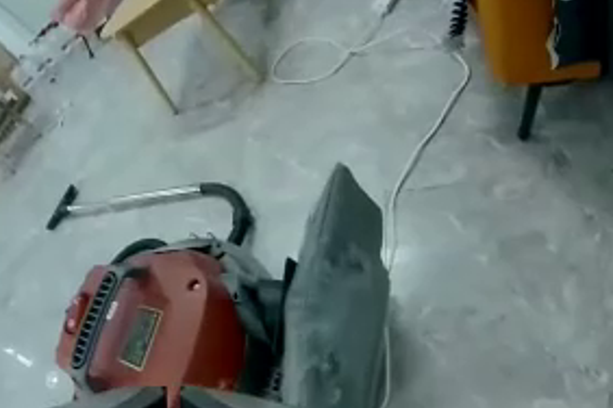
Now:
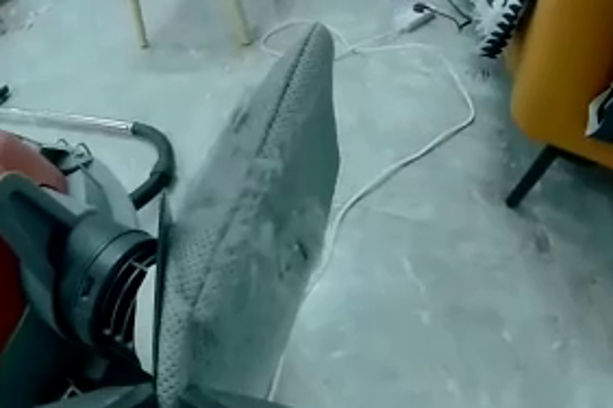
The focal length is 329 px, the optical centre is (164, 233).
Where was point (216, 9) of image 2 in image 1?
[217, 55]
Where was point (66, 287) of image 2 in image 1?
[272, 316]
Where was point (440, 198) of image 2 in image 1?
[465, 157]
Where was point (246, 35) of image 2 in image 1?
[256, 72]
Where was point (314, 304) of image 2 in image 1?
[398, 277]
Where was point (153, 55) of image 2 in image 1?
[186, 118]
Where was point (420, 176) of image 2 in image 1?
[443, 145]
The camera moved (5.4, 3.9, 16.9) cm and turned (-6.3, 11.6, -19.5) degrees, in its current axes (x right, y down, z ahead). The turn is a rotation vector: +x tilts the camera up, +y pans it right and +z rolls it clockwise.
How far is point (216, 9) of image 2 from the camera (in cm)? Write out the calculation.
Match in image 1: (217, 55)
Lens distortion: too large to triangulate
Depth ≈ 117.9 cm
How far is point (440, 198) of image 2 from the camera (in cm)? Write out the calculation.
Match in image 1: (465, 157)
Lens distortion: too large to triangulate
Depth ≈ 48.4 cm
